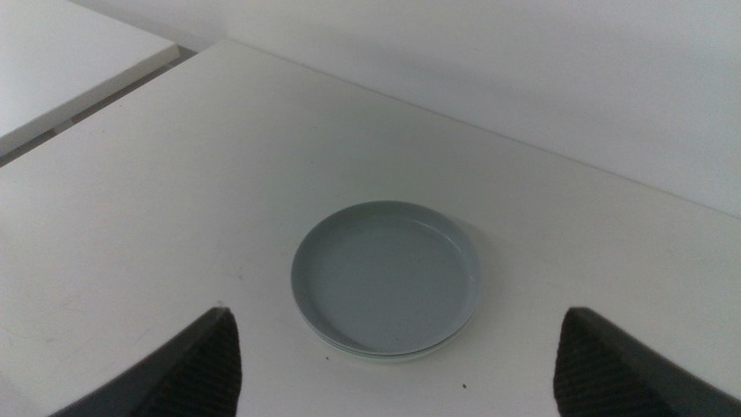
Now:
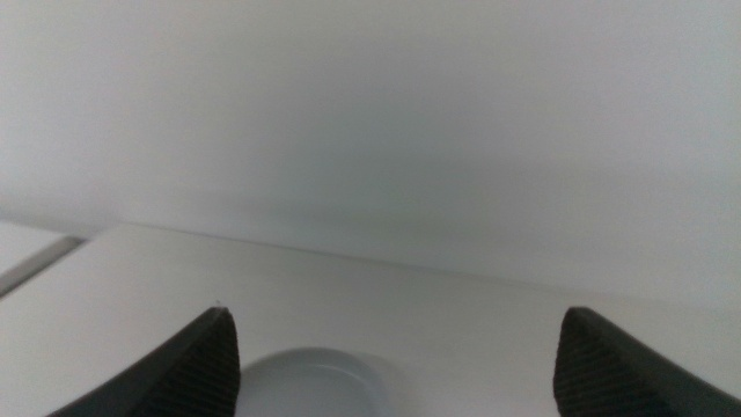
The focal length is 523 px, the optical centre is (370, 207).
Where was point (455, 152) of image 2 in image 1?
[618, 35]
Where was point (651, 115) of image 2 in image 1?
out of view
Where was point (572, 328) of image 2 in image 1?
on the gripper
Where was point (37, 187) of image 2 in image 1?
out of view
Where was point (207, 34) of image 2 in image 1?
out of view
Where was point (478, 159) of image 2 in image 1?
[643, 47]
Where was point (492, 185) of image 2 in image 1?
[649, 80]
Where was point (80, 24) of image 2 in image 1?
out of view
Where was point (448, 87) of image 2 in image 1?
out of view
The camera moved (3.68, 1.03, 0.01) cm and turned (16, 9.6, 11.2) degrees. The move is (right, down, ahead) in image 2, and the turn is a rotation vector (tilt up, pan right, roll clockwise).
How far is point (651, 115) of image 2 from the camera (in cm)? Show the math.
In image 1: out of view, so can't triangulate
Estimated depth: about 52.8 cm
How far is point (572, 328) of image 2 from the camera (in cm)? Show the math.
In image 1: it moves with the camera, so can't triangulate
Estimated depth: about 11.0 cm
